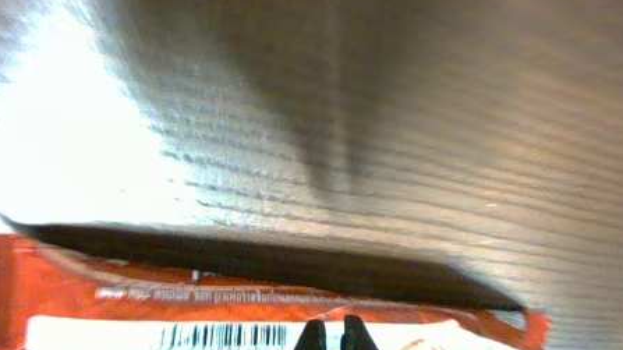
What's the range from the camera to the point at 450,165?
(a) 11.3 cm (b) 19.1 cm
(a)
Do you think the point at 613,310 or the point at 425,99 is closer to the camera?
(a) the point at 613,310 (b) the point at 425,99
(b)
How far does the point at 66,166 sit from the point at 425,99?
(a) 2.2 cm (b) 13.8 cm (c) 7.5 cm (d) 4.1 cm
(c)
Do you think the point at 364,225 or the point at 448,303 is closer to the camera?
(a) the point at 364,225 (b) the point at 448,303
(a)
For this image, determine the depth of the point at 613,34.
(a) 10.3 cm (b) 7.0 cm (c) 15.1 cm
(a)
how far apart the point at 450,165 and the point at 448,303
(a) 3.0 cm (b) 10.7 cm (c) 5.7 cm
(c)
